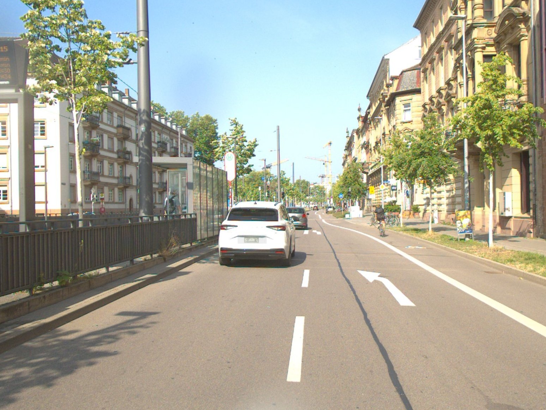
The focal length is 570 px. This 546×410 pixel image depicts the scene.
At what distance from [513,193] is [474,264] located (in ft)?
34.8

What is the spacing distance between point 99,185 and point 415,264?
200ft

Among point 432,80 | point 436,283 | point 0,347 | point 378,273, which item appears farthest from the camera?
point 432,80

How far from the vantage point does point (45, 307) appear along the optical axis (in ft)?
25.8

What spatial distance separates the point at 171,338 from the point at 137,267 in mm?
5474

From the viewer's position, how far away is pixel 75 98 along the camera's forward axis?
11370 millimetres

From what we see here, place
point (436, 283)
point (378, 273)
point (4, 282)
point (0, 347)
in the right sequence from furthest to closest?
point (378, 273), point (436, 283), point (4, 282), point (0, 347)

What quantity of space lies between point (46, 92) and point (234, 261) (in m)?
5.43

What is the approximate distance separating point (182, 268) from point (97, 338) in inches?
283

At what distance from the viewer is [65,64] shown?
11676 millimetres

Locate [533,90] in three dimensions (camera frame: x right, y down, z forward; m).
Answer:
(10.45, -4.35, 22.51)

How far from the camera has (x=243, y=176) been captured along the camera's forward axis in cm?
3156

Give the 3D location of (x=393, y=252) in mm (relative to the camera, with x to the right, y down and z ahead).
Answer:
(4050, 1541, 19072)

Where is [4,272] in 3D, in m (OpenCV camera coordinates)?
(-3.28, 0.79, 7.10)

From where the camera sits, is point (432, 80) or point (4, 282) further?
point (432, 80)

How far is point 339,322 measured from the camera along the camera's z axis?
294 inches

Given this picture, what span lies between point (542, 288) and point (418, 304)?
144 inches

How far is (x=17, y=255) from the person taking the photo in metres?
7.47

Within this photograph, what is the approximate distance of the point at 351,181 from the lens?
77630 millimetres

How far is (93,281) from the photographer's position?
31.6ft

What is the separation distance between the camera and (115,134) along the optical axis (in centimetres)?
7602

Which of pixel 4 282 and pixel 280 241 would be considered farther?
pixel 280 241

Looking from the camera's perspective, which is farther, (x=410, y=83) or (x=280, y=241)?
(x=410, y=83)
